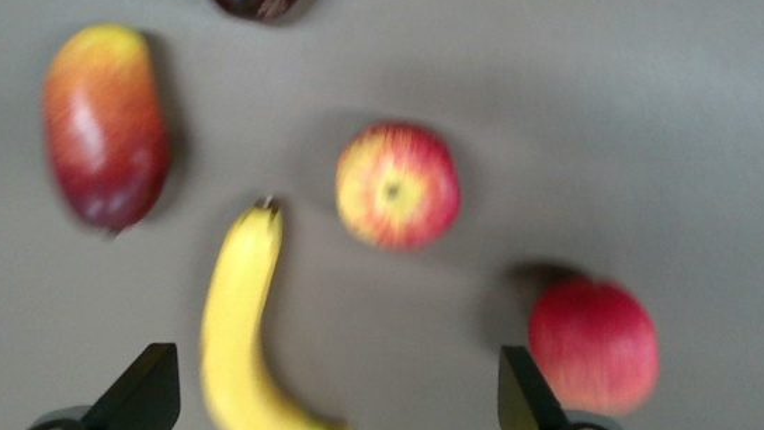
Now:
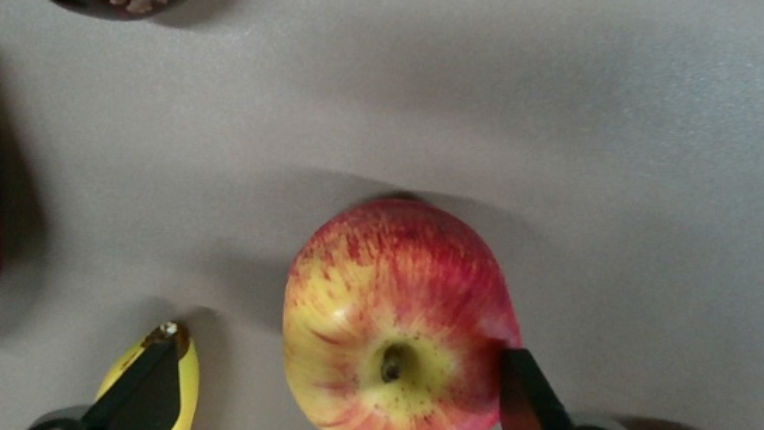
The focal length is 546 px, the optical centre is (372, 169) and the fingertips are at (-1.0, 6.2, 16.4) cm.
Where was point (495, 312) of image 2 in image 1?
[445, 171]
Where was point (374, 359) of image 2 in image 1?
[383, 189]
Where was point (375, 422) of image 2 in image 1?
[384, 217]
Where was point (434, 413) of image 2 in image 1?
[414, 215]
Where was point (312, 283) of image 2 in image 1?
[352, 153]
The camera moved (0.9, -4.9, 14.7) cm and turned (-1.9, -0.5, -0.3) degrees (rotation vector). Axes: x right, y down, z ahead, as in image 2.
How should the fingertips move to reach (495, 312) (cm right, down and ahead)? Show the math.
Match in image 1: (445, 171)
Lens distortion: small
Without the rotation = (445, 171) rotated by (1.9, 0.5, 0.3) degrees = (450, 153)
Parallax in y = 153 − 312 = -159 px
Pixels from centre = 153 − 169 = -16 px
Depth = (focal length × move down − pixels from centre × move ahead) ÷ parallax = (546 × (-4.9) − (-16) × 14.7) ÷ (-159) = (-2675.4 − (-235.2)) ÷ (-159) = -2440.2 ÷ (-159) = 15.3 cm
Right of the camera = (x − centre x) × depth ÷ focal length = (495 − 372) × 15.3 ÷ 546 = 3.4 cm
Down from the camera = (y − centre y) × depth ÷ focal length = (312 − 169) × 15.3 ÷ 546 = 4.0 cm
Offset = (right, down, depth) − fingertips = (3.4, 4.0, 15.3) − (-1.0, 6.2, 16.4) = (4.4, -2.2, -1.1) cm
Between the fingers? no
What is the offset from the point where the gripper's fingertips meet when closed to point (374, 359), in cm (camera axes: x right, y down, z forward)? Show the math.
Match in image 1: (383, 189)
Lens distortion: small
Without the rotation = (383, 189) rotated by (1.9, 0.5, 0.3) degrees = (388, 171)
Parallax in y = 171 − 359 = -188 px
Pixels from centre = 171 − 169 = 2 px
Depth = (focal length × move down − pixels from centre × move ahead) ÷ parallax = (546 × (-4.9) − 2 × 14.7) ÷ (-188) = (-2675.4 − 29.4) ÷ (-188) = -2704.8 ÷ (-188) = 14.4 cm
Right of the camera = (x − centre x) × depth ÷ focal length = (374 − 372) × 14.4 ÷ 546 = 0.1 cm
Down from the camera = (y − centre y) × depth ÷ focal length = (359 − 169) × 14.4 ÷ 546 = 5.0 cm
Offset = (right, down, depth) − fingertips = (0.1, 5.0, 14.4) − (-1.0, 6.2, 16.4) = (1.1, -1.2, -2.0) cm
Between the fingers? maybe
